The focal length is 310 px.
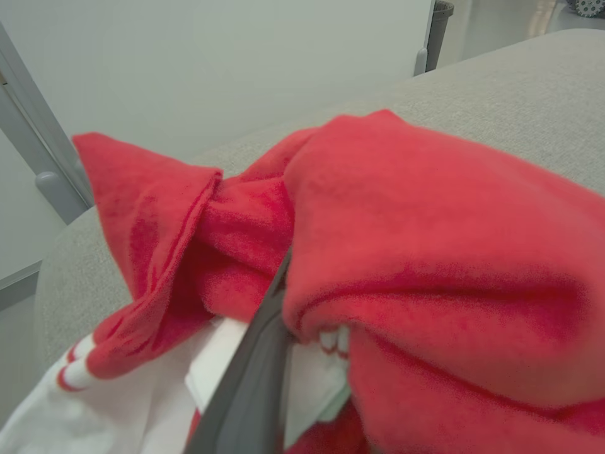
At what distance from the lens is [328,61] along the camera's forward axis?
29.25 inches

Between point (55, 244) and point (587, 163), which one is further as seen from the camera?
point (55, 244)

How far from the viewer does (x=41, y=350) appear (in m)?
0.21

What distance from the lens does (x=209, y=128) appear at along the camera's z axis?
26.13 inches

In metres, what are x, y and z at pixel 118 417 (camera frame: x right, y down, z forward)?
(-0.069, 0.071, 0.115)

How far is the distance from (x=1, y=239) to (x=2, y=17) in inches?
14.12

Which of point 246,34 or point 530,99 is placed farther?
point 246,34

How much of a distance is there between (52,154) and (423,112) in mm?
589

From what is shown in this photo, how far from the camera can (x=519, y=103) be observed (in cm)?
32.3

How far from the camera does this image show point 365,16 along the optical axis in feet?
2.41

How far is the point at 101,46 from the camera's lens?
0.48 metres

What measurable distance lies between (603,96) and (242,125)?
61.7 cm

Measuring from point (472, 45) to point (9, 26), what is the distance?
2357 mm

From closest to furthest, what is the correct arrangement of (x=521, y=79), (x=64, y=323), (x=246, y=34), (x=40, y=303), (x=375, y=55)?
(x=64, y=323)
(x=40, y=303)
(x=521, y=79)
(x=246, y=34)
(x=375, y=55)

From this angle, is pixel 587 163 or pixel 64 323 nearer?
pixel 64 323

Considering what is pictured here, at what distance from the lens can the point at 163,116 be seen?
59.8 centimetres

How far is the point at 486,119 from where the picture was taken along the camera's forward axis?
0.988 feet

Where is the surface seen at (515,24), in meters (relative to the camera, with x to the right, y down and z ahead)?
(1.630, -1.546, 2.227)

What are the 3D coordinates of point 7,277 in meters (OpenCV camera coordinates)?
(-0.557, 0.096, 0.583)

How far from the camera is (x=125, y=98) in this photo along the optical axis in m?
0.55

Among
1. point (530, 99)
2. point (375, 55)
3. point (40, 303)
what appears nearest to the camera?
point (40, 303)

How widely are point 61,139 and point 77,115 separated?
1.93 inches

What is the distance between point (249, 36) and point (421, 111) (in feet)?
1.46
